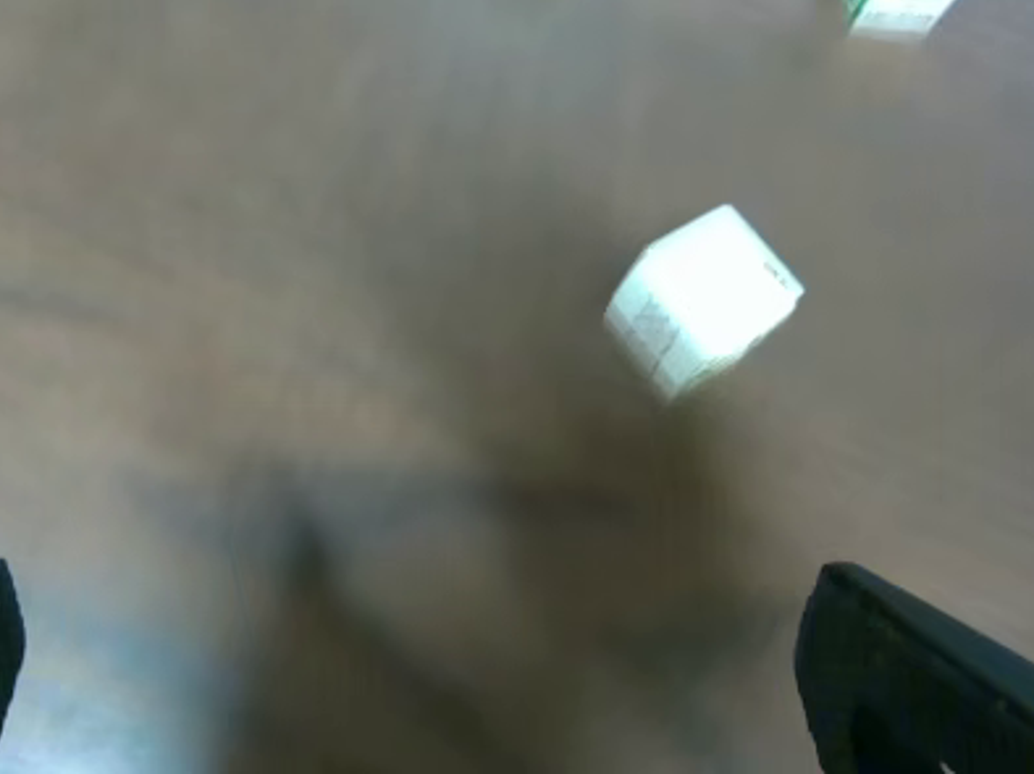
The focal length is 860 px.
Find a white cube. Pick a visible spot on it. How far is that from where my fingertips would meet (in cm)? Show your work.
Where the fingertips would meet: pixel (394, 603), depth: about 9.5 cm
White cube: pixel (707, 292), depth: about 21.3 cm
Ahead = object depth - fingertip depth = 21.3 - 9.5 = 11.8 cm
Right of the fingertips: about 7.7 cm
Down from the fingertips: about -3.6 cm
Total distance = sqrt(ahead^2 + right^2 + down^2) = sqrt(11.8^2 + 7.7^2 + (-3.6)^2) = 14.5 cm
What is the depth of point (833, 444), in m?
0.228
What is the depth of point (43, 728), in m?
0.177
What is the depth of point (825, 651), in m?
0.090
